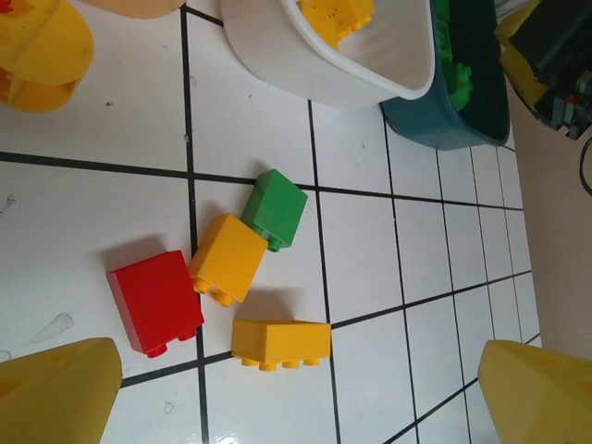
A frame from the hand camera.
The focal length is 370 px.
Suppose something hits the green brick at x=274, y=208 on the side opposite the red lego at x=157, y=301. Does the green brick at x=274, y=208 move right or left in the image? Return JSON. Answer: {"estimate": "left"}
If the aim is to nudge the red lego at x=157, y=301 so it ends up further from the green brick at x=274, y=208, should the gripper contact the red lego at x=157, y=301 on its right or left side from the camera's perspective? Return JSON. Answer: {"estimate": "right"}
